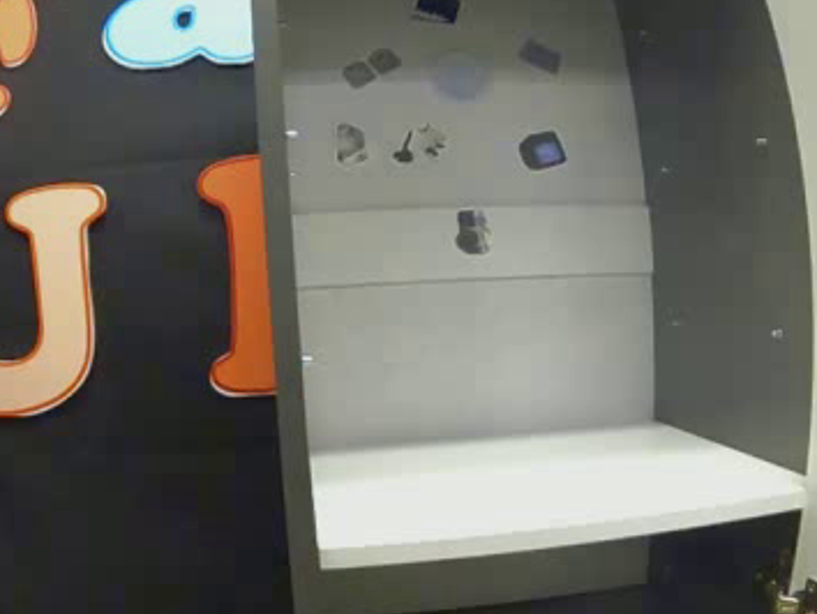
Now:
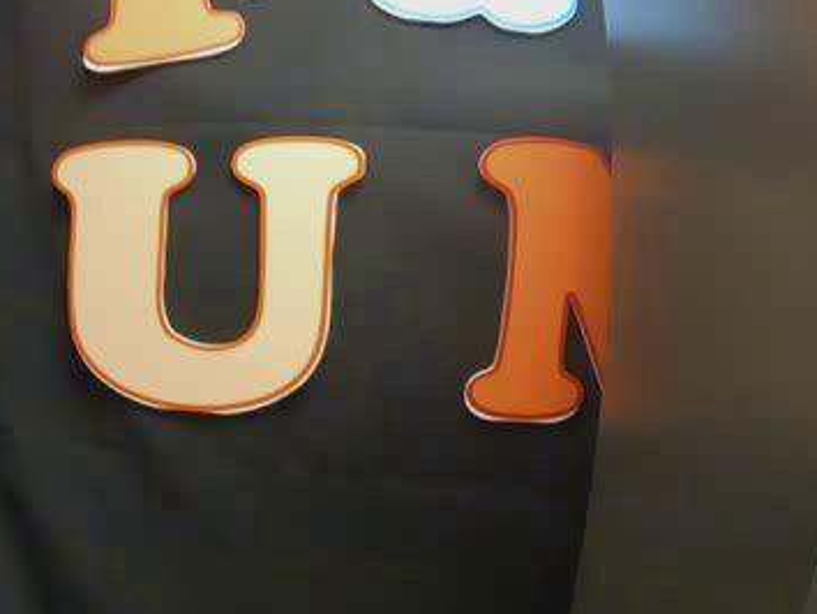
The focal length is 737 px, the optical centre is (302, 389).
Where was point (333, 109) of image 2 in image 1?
[82, 156]
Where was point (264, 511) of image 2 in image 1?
[70, 493]
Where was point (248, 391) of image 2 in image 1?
[43, 395]
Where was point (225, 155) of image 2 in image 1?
[0, 207]
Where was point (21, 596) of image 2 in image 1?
out of view
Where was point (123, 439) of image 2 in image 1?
out of view
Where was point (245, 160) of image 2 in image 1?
[16, 209]
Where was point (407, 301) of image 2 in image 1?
[153, 309]
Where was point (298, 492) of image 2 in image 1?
[93, 475]
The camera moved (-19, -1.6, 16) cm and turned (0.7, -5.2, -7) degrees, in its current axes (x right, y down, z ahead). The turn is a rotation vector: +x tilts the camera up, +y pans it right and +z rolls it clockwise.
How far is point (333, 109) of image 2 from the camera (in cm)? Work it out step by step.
In image 1: (82, 156)
Lens distortion: too large to triangulate
Depth ~ 72.0 cm
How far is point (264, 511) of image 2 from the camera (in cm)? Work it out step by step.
In image 1: (70, 493)
Lens distortion: too large to triangulate
Depth ~ 75.7 cm
